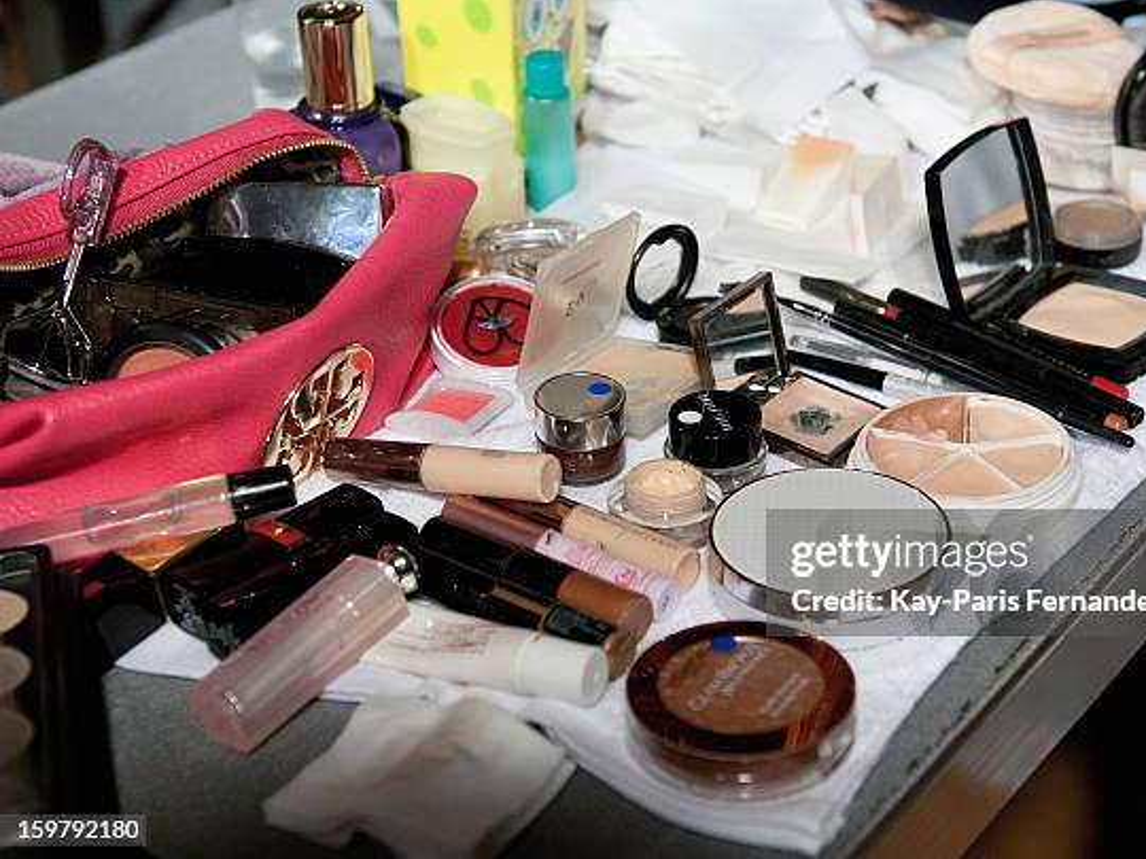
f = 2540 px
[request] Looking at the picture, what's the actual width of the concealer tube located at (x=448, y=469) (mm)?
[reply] 17mm
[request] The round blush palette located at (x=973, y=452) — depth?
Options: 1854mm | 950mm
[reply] 950mm
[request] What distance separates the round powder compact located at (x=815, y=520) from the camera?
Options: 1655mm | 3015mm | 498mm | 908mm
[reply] 908mm
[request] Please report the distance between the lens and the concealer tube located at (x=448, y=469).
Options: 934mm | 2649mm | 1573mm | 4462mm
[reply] 934mm
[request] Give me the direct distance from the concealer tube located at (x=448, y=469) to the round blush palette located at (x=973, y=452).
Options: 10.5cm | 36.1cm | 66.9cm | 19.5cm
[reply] 19.5cm
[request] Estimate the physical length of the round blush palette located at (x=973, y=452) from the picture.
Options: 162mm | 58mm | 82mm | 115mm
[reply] 82mm
